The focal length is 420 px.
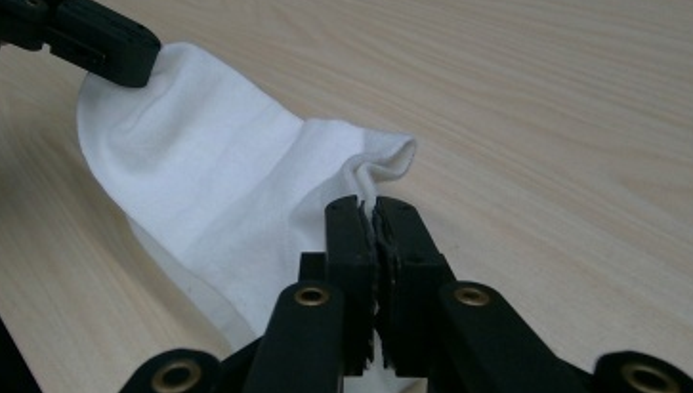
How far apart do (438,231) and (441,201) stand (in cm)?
1.8

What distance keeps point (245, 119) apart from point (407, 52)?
0.451ft

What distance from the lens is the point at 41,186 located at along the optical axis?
0.234m

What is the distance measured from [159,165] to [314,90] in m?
0.117

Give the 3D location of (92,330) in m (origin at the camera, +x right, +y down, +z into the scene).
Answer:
(-0.115, 0.061, 0.180)

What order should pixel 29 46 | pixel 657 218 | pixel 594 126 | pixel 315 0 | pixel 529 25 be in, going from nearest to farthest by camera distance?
pixel 29 46 < pixel 657 218 < pixel 594 126 < pixel 529 25 < pixel 315 0

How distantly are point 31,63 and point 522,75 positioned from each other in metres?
0.354

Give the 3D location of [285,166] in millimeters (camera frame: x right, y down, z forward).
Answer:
(-27, -13, 179)

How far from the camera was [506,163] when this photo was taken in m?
0.216

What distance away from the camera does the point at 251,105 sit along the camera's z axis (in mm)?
191

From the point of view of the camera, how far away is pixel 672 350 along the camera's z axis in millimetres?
158

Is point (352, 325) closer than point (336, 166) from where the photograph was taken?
Yes

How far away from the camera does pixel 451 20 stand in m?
0.293

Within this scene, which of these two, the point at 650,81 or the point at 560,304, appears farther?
the point at 650,81

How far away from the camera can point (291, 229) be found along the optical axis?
15.7cm

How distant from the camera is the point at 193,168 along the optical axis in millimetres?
179

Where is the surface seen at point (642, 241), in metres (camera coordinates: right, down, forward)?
(0.129, 0.020, 0.185)

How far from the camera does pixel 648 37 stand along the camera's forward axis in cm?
26.5

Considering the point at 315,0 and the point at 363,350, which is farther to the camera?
the point at 315,0

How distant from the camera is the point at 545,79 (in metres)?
0.251

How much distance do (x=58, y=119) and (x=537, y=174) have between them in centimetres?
29.6

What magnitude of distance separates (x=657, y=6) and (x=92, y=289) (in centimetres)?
37.8

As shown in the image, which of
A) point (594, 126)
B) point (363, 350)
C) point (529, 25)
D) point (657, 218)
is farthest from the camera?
point (529, 25)
